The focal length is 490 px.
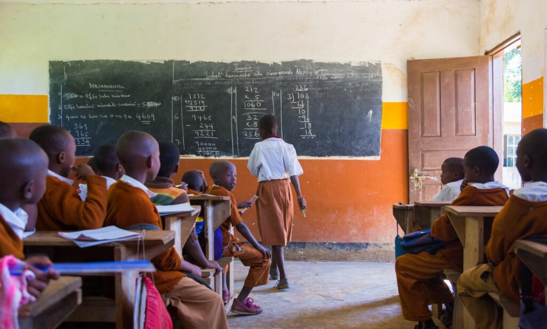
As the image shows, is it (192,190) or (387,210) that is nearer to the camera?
(192,190)

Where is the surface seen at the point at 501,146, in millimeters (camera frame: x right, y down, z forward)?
(2464, -194, 5316)

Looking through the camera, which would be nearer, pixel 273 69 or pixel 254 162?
pixel 254 162

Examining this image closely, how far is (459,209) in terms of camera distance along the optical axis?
7.64 feet

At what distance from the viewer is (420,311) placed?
271 cm

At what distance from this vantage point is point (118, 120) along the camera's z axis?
5.79 metres

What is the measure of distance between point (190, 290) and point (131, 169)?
582 mm

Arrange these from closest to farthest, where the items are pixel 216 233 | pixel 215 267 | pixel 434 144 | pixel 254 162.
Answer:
pixel 215 267
pixel 216 233
pixel 254 162
pixel 434 144

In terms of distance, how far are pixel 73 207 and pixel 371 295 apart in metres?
2.78

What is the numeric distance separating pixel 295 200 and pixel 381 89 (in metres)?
1.60

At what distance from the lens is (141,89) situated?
5.75 meters

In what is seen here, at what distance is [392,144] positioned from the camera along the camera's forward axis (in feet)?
18.3

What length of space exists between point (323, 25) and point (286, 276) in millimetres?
2970

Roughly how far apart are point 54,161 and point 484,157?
2.14 metres

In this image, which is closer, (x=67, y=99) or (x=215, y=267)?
(x=215, y=267)

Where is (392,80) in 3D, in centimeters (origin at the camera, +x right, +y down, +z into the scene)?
(135, -95, 557)

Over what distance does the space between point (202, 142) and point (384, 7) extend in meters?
2.58

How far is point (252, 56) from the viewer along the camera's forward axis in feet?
18.6

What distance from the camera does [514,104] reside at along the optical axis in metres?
14.2

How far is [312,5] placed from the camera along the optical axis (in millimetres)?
5648

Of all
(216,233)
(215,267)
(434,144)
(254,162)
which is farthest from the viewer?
(434,144)

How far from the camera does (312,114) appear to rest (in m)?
5.65

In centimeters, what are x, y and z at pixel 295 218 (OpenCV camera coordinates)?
(26, 62, 570)
